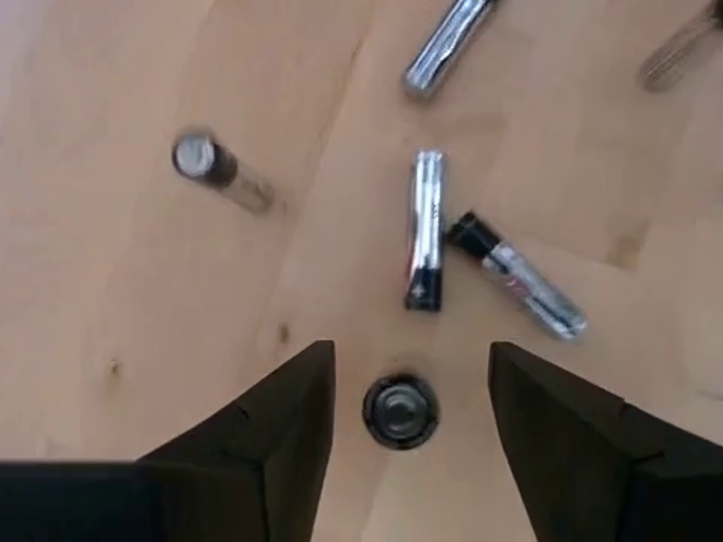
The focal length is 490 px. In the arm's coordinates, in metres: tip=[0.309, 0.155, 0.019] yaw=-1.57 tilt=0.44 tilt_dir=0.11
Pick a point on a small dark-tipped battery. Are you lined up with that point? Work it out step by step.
Small dark-tipped battery: at (425, 273)
Where the gripper would land: (419, 353)
Error right in the picture: about 0.002 m
Error up in the picture: about 0.021 m
Picture right, in the arm's axes = (cos(yaw), sin(yaw)) = (cos(-1.57), sin(-1.57)) = (0.001, -1.000)
Picture up, in the arm's axes = (-sin(yaw), cos(yaw)) = (1.000, 0.001)
Move = error right * picture right + error up * picture up = 0.002 * (0.001, -1.000) + 0.021 * (1.000, 0.001) = (0.021, -0.002) m
Target = tip + move = (0.309, 0.155) + (0.021, -0.002) = (0.330, 0.153) m
Length of the move = sqrt(0.021^2 + (-0.002)^2) = 0.021 m
Lined up (within 0.02 m)? 0.021 >= 0.02, so no
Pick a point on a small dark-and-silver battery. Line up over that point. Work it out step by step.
Small dark-and-silver battery: at (208, 164)
Where the gripper would land: (419, 353)
Error right in the picture: about -0.043 m
Error up in the picture: about 0.040 m
Picture right, in the arm's axes = (cos(yaw), sin(yaw)) = (cos(-1.57), sin(-1.57)) = (0.001, -1.000)
Picture up, in the arm's axes = (-sin(yaw), cos(yaw)) = (1.000, 0.001)
Move = error right * picture right + error up * picture up = -0.043 * (0.001, -1.000) + 0.040 * (1.000, 0.001) = (0.040, 0.043) m
Target = tip + move = (0.309, 0.155) + (0.040, 0.043) = (0.349, 0.198) m
Length of the move = sqrt(0.040^2 + 0.043^2) = 0.059 m
Already lined up (within 0.02 m)? 0.059 >= 0.02, so no
